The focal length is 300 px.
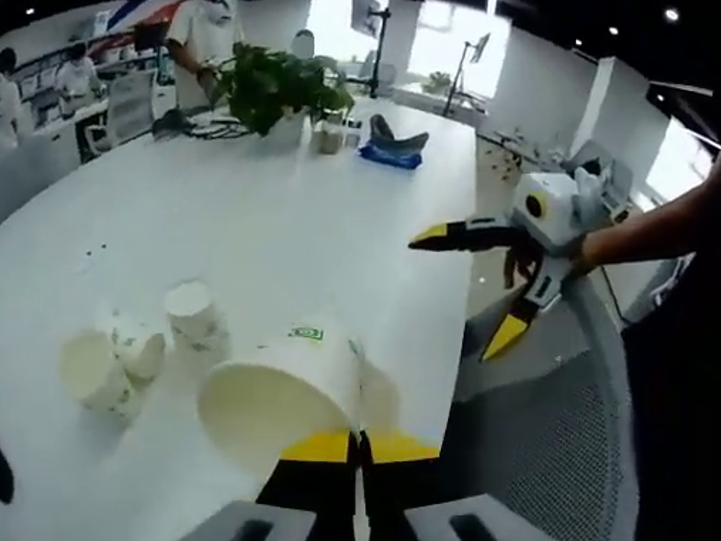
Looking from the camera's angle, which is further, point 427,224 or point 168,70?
point 168,70

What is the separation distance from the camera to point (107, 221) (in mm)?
454

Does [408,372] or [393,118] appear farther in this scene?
[393,118]

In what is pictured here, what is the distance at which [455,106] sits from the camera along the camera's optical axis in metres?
2.91

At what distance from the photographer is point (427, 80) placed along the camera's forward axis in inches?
150.37

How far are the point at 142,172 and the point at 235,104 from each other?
31.5cm

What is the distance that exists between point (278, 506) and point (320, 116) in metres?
0.87

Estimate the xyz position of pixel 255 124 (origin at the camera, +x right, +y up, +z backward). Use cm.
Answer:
(-28.3, 40.1, -71.8)

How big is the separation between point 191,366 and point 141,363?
0.06m

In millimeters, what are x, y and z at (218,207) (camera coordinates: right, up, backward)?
(-276, 126, -533)

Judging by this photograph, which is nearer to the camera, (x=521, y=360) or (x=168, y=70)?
(x=521, y=360)

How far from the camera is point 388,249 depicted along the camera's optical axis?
0.51 metres

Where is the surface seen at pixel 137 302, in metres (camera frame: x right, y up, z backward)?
(-0.308, -0.040, -0.332)

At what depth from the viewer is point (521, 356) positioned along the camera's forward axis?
0.33 metres

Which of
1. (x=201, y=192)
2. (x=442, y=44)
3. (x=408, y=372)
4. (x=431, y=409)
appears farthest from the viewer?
(x=442, y=44)

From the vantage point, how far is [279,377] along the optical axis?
108mm

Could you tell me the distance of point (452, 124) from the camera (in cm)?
161.6

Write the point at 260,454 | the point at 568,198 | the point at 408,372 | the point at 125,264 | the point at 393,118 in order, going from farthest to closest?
the point at 393,118
the point at 125,264
the point at 408,372
the point at 568,198
the point at 260,454

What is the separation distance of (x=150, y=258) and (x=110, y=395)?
0.28 metres

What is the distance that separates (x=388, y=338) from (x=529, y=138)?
5233mm

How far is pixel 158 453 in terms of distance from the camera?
0.20 meters

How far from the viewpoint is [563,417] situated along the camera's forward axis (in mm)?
217

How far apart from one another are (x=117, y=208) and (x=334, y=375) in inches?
26.17
